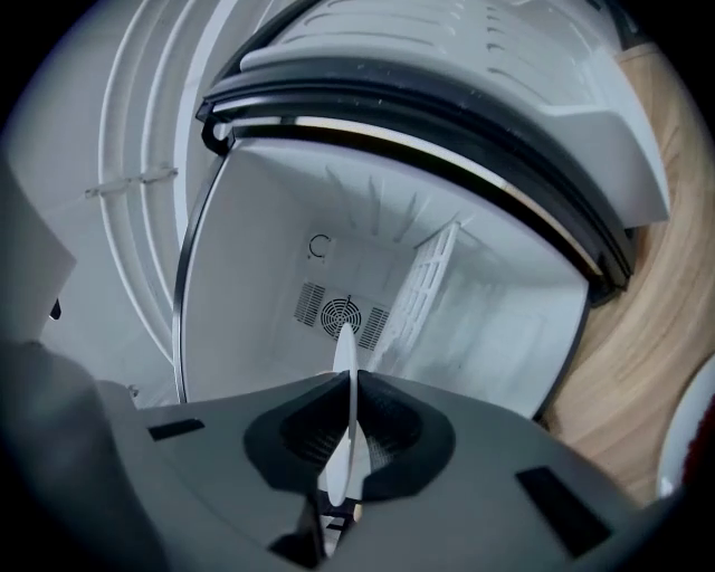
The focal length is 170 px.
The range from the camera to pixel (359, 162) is 115 mm.
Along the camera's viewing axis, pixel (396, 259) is 316 mm out.
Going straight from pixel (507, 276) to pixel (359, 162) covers 240 mm.
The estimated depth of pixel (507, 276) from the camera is 193 mm.
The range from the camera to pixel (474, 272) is 255 mm.
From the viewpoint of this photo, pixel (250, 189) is 159 mm away.
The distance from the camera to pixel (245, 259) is 203 mm.
